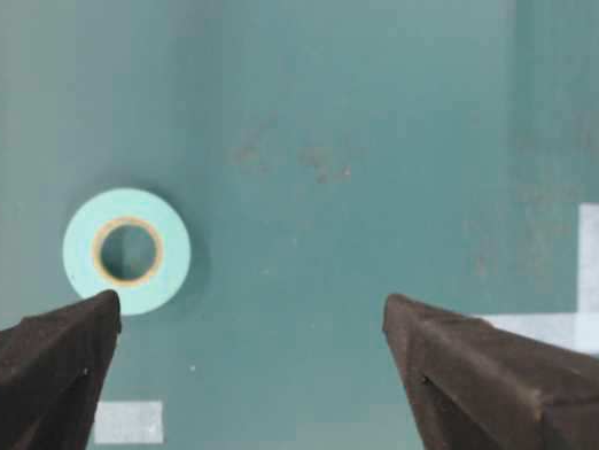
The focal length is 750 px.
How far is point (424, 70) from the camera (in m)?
0.332
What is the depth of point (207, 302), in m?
0.329
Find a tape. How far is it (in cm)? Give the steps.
Pixel: (125, 203)
Edges: (67, 224), (187, 274)
Size in pixels = √((187 − 67)² + (274 − 224)²) = 130 px
Actual size ≈ 5.5 cm
Depth = focal length × actual size / size in pixels = 750 × 5.5 / 130 = 31.7 cm
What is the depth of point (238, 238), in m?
0.329
